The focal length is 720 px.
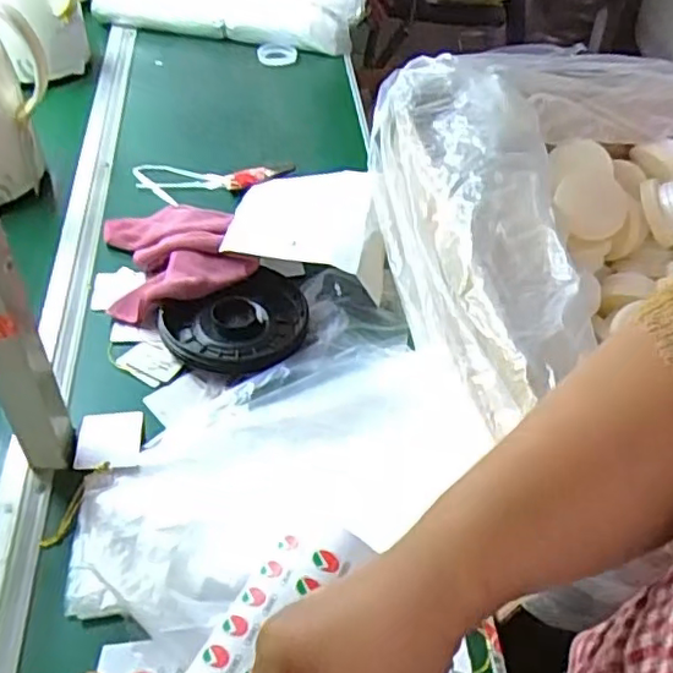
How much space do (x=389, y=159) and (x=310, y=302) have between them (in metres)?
0.20

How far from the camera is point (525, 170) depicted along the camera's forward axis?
710 mm

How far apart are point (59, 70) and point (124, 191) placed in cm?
26.1

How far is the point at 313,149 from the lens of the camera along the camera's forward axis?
97.2cm

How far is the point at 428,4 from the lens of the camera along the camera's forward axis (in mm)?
2095

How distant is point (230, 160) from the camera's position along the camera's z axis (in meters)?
0.93

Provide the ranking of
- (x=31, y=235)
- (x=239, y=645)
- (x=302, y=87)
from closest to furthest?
(x=239, y=645)
(x=31, y=235)
(x=302, y=87)

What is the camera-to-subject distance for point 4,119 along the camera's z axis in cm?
79.2

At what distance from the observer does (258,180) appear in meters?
0.89

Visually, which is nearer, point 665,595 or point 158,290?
point 665,595

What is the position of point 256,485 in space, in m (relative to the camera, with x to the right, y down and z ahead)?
(-0.065, 0.121, 0.581)

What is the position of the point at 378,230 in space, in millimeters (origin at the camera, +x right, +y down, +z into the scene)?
(46, -116, 789)

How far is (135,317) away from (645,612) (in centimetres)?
54.1

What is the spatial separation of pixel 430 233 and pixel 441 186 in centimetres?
5.1

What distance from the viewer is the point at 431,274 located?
2.078 feet

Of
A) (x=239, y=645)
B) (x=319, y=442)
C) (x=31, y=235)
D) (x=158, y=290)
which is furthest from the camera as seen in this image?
(x=31, y=235)

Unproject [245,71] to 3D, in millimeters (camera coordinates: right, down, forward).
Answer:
(-140, -407, 1101)

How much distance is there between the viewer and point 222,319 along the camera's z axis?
0.70 metres

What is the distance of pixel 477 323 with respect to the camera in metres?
0.58

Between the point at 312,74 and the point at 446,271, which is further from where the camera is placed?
the point at 312,74

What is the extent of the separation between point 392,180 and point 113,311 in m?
0.33

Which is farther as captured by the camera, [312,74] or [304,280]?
[312,74]

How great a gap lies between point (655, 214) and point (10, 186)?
30.69 inches
